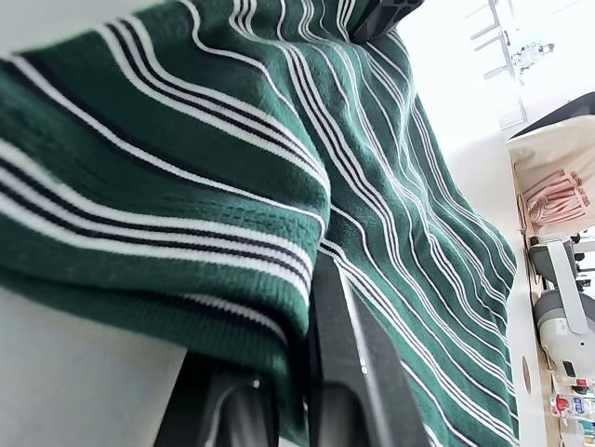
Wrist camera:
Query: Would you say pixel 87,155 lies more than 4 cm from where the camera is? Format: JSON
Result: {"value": true}
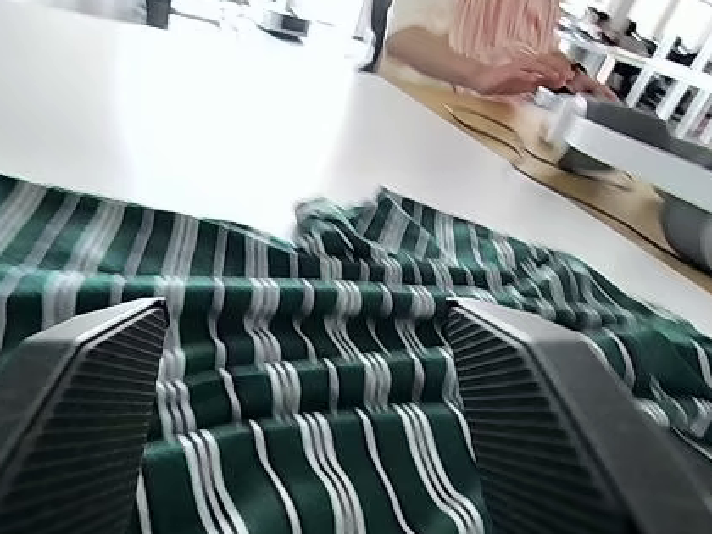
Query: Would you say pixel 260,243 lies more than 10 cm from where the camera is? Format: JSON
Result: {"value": true}
